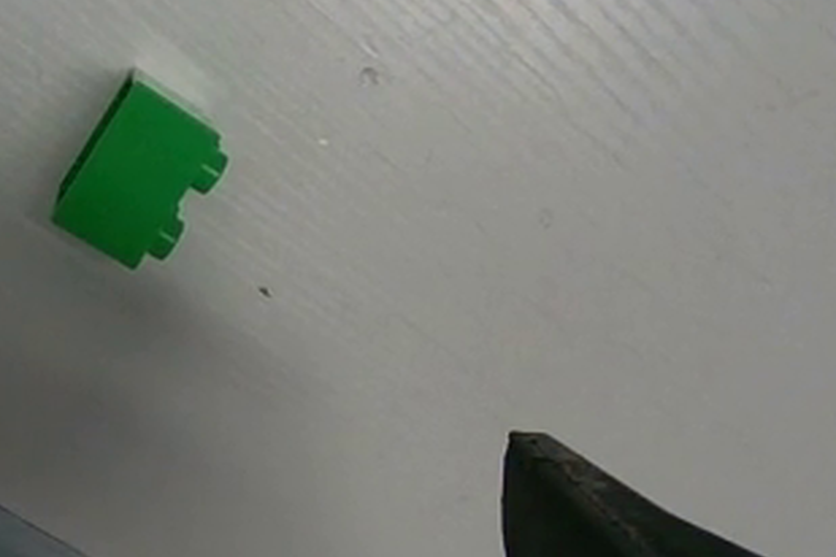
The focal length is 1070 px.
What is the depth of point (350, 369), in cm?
25.4
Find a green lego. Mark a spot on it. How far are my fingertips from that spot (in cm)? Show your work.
Where the fingertips would meet: at (222, 454), depth ~ 14.9 cm
Green lego: at (152, 150), depth ~ 20.3 cm
Forward = object depth - fingertip depth = 20.3 - 14.9 = 5.4 cm
Right of the fingertips ~ -1.5 cm
Down from the fingertips ~ -5.2 cm
Total distance = sqrt(forward**2 + right**2 + down**2) = sqrt(5.4**2 + (-1.5)**2 + (-5.2)**2) = 7.6 cm
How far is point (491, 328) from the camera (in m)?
0.26
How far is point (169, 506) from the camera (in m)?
0.26
